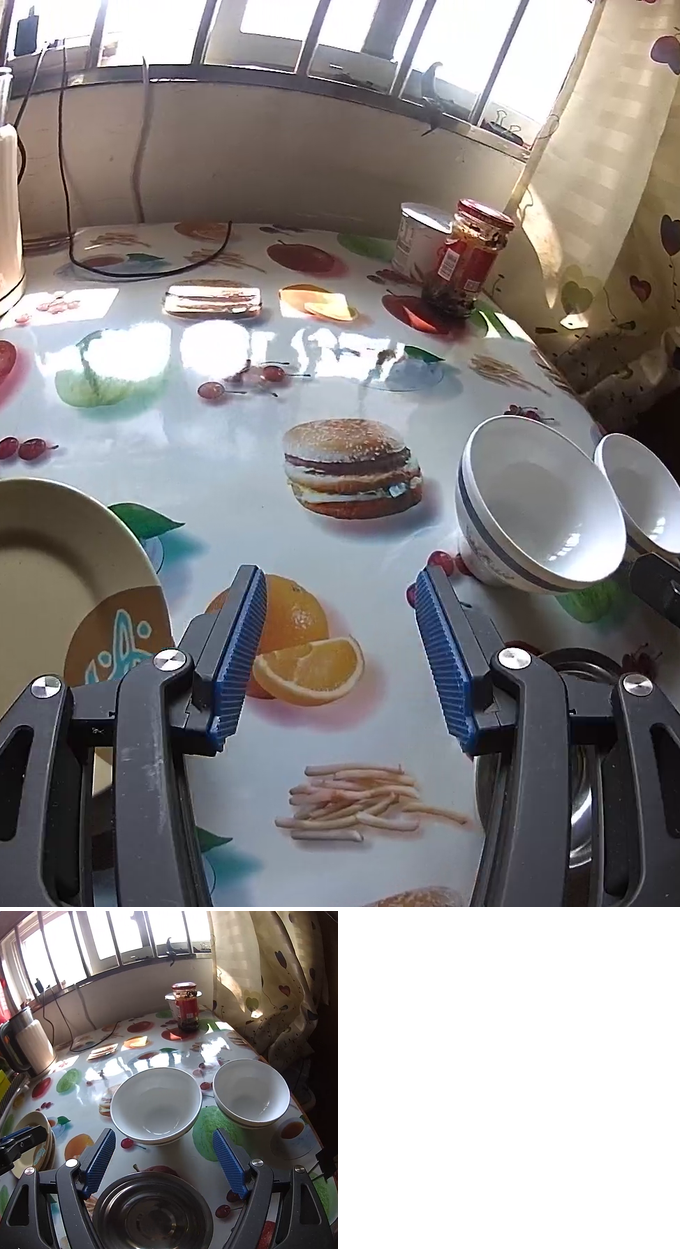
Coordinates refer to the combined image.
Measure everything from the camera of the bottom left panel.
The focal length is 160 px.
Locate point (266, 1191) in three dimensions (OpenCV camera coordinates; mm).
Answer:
(44, 48, 48)

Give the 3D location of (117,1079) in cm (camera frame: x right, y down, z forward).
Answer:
(-11.1, -0.1, 33.3)

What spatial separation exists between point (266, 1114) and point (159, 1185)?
167 millimetres

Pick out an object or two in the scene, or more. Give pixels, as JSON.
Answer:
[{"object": "silver steel bowl", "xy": [153, 1213]}]

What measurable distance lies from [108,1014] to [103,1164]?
649 millimetres

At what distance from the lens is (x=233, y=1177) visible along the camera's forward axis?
73mm

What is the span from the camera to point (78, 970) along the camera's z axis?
0.465 metres

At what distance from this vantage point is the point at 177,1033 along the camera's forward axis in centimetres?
44.4

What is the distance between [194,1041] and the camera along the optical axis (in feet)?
1.309

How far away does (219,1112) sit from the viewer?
0.239 m

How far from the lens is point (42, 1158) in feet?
0.579

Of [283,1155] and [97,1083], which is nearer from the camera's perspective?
[283,1155]

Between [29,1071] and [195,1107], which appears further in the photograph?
[29,1071]

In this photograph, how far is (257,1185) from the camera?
0.053 m

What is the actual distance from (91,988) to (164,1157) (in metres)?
0.650

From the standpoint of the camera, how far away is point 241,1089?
0.747 ft

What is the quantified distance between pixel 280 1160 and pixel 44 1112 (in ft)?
1.569

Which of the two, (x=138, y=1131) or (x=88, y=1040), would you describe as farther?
(x=88, y=1040)
